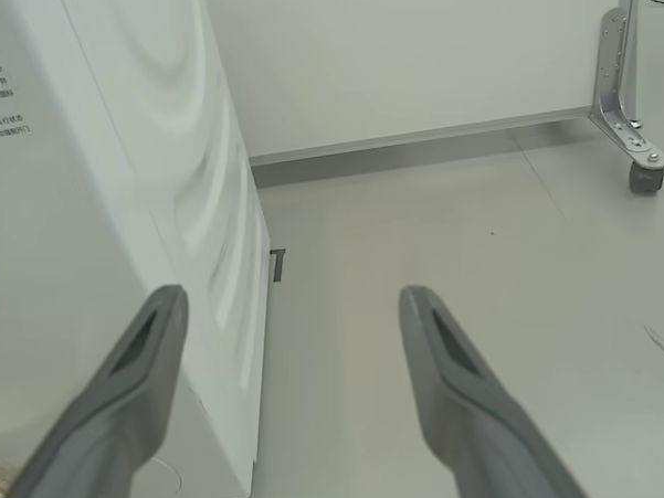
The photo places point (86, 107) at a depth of 0.267 m.
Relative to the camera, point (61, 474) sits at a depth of 0.061 m.
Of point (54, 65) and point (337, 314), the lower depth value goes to point (54, 65).
